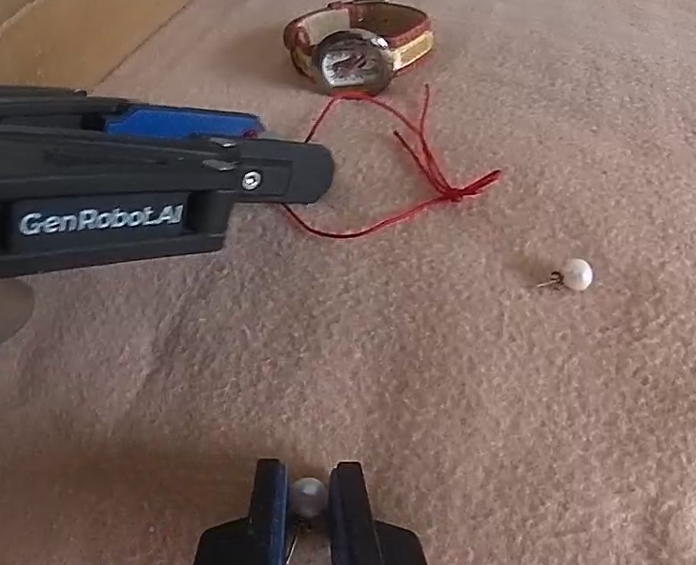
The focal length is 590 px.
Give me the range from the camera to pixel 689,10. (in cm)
About 27.0 cm
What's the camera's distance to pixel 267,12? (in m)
About 0.292 m
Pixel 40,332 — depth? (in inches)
About 6.5 in
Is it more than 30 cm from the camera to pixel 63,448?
No
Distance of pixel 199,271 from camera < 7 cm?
No
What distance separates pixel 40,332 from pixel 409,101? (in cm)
About 15.6 cm
